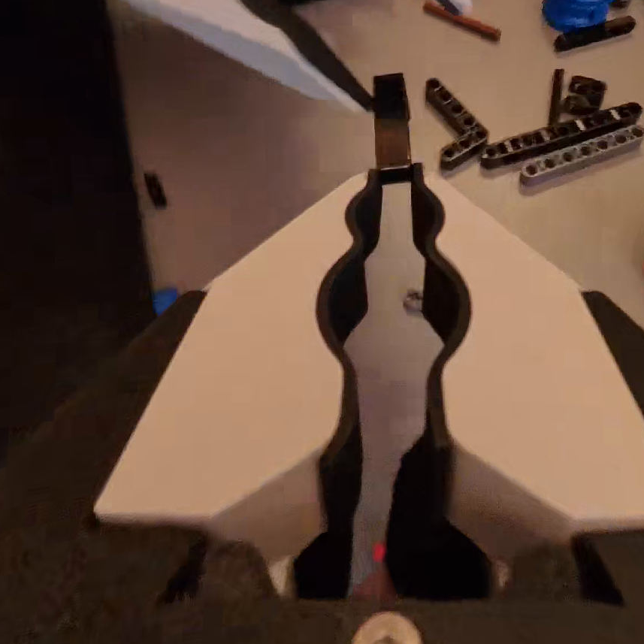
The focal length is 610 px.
Q1. How far apart are point <181, 379> and the grey table @ <267, 128> in real space, point to point? Roughly is fine.
A1. 19 centimetres

Q2. What's the range from the camera to point <181, 379>? Roughly is fine.
A2. 8 centimetres

Q3. So how far away from us is the grey table @ <267, 128> in this picture? Roughly is fine.
A3. 25 centimetres

Q4. point <228, 454> further than 3.2 centimetres from cam
(yes/no)
A4. Yes

